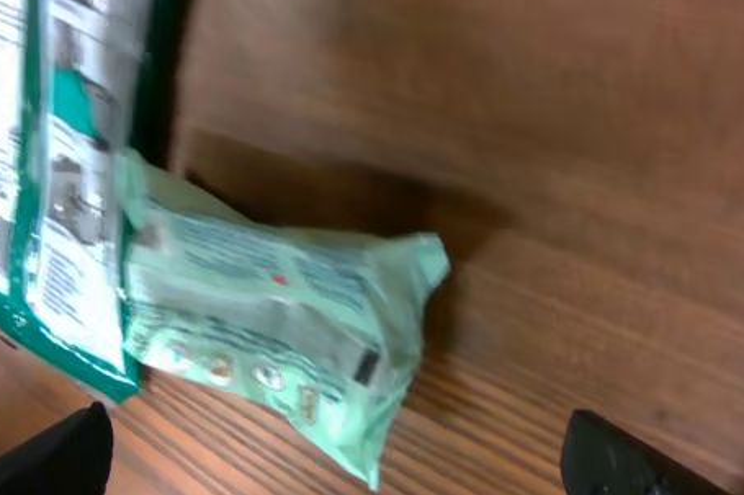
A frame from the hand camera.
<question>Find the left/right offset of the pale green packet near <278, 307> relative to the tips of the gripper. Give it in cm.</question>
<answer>1.8 centimeters to the left</answer>
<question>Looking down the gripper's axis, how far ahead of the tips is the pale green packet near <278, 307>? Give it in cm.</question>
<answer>6.9 centimeters</answer>
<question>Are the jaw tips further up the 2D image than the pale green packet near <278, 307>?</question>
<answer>no</answer>
